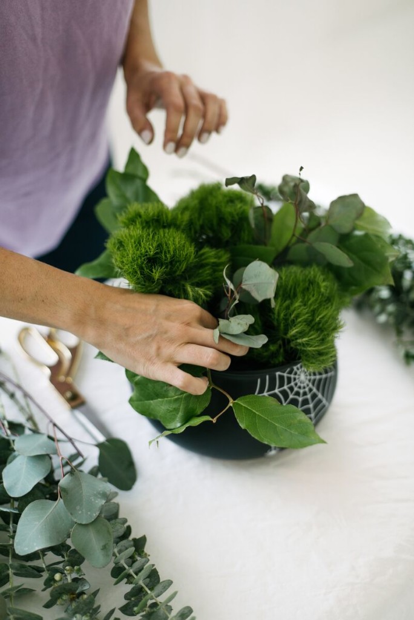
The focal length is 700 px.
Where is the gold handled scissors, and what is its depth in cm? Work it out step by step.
Location: (59, 369)
Endpoints: (31, 326), (105, 438)
Size in pixels = √((105 − 31)² + (438 − 326)²) = 134 px
Actual size ≈ 17.2 cm
Distance = focal length × actual size / size in pixels = 700 × 17.2 / 134 = 89.9 cm
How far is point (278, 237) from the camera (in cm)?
77.8
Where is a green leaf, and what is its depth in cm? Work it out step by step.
Location: (275, 422)
Endpoints: (232, 405), (325, 442)
Size in pixels = √((325 − 232)² + (442 − 405)²) = 100 px
Actual size ≈ 9.3 cm
Distance = focal length × actual size / size in pixels = 700 × 9.3 / 100 = 65.1 cm
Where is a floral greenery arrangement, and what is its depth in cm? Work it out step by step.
Location: (243, 281)
Endpoints: (97, 216), (340, 323)
Size in pixels = √((340 − 97)² + (323 − 216)²) = 266 px
Actual size ≈ 27.2 cm
Distance = focal length × actual size / size in pixels = 700 × 27.2 / 266 = 71.6 cm
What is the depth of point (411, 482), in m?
0.77
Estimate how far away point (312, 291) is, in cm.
69.6
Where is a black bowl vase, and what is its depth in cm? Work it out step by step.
Location: (256, 384)
Endpoints: (178, 443), (336, 370)
Size in pixels = √((336 − 178)² + (443 − 370)²) = 174 px
Actual size ≈ 18.1 cm
Distance = focal length × actual size / size in pixels = 700 × 18.1 / 174 = 72.8 cm
